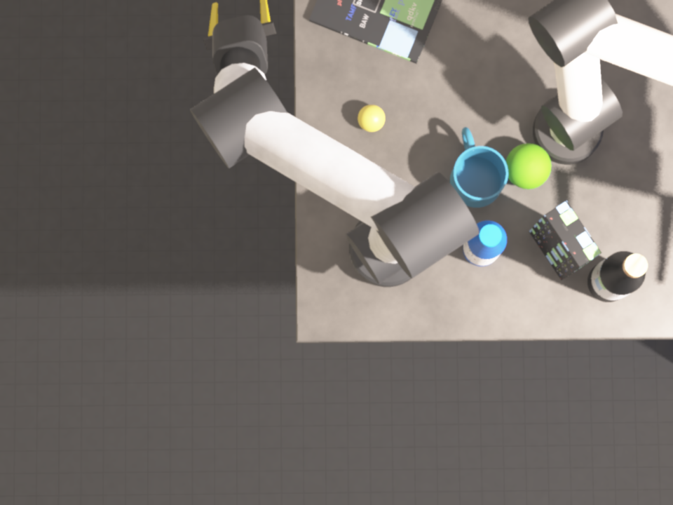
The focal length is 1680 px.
Query: From the camera, how far is the bottle @ (617, 276)? Tell me briefly.
Result: The camera is 2.29 meters from the bottle @ (617, 276).
Query: I'd like the distance from the camera to the mug @ (478, 173). Tell me briefly.
Result: It's roughly 2.48 meters from the lens.
Query: Pixel (655, 215) is how far from the camera? Tell me briefly.
Result: It's roughly 2.48 meters from the lens.
Query: Tell me how far into the scene the ball @ (371, 118) sits, measured from the camera. Tell me briefly.
Result: Estimated at 2.45 meters.
Query: For this image, determine the depth of pixel (613, 31). Tell me briefly.
Result: 2.09 meters or so.
Query: Compared with pixel (307, 165), is pixel (483, 177) closer to the camera? Return a boolean.
Result: false
Query: From where this photo was taken, how far away is pixel (421, 19)? Tell me briefly.
Result: Close to 2.50 meters.
Query: Along the viewing direction, how far away is pixel (584, 157)? Tell me briefly.
Result: About 2.45 meters from the camera.
